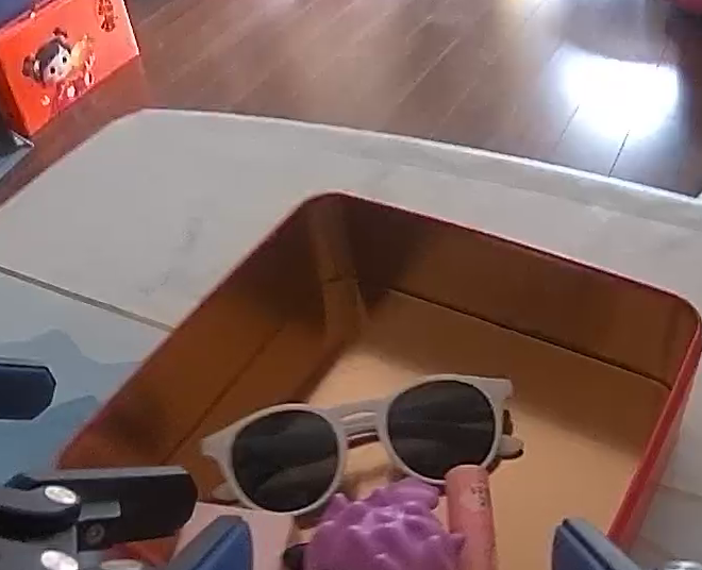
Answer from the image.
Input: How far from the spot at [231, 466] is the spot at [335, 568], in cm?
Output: 7.6cm.
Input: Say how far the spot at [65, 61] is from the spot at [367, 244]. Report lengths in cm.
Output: 207.4cm.
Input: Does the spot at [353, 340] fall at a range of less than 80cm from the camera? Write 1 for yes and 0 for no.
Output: 1
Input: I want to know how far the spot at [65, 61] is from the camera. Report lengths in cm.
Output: 215.3cm.
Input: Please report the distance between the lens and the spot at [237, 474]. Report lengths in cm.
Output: 30.1cm.
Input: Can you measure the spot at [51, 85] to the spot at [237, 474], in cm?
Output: 211.8cm.
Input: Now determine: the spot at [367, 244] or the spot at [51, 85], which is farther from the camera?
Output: The spot at [51, 85].
